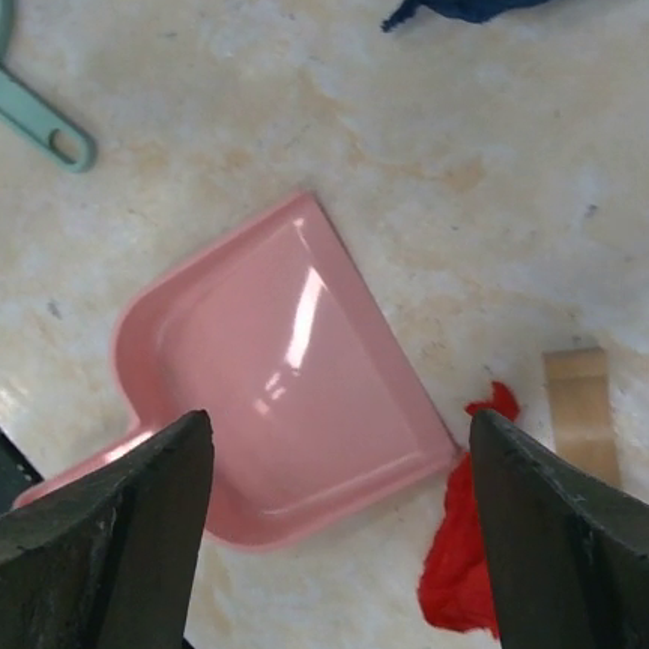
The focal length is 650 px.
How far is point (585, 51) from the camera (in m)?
0.28
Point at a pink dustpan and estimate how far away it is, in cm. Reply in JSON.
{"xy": [253, 338], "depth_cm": 32.7}
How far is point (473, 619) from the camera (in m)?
0.30
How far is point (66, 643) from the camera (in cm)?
7.6
